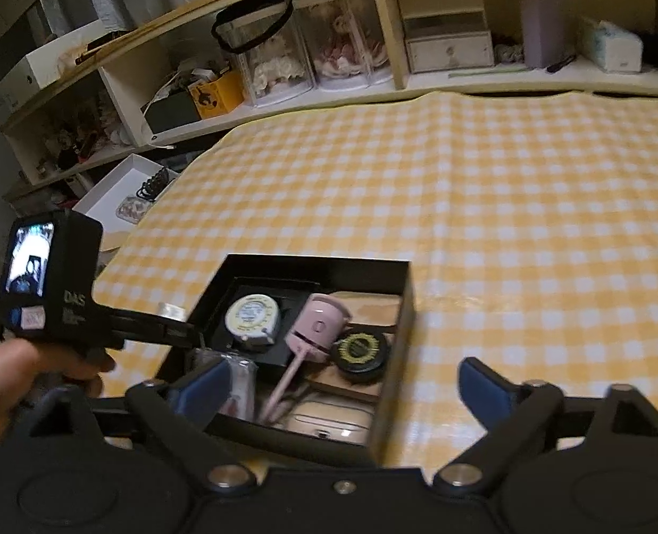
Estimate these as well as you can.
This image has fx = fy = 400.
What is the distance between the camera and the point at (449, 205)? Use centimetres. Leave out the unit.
47.7
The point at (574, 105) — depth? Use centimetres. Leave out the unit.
53.5
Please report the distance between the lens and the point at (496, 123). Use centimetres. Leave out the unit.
57.1
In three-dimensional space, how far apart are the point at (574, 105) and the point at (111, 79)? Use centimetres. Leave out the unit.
103.9
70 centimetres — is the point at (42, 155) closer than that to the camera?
no
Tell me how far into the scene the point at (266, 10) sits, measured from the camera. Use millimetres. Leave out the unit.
705
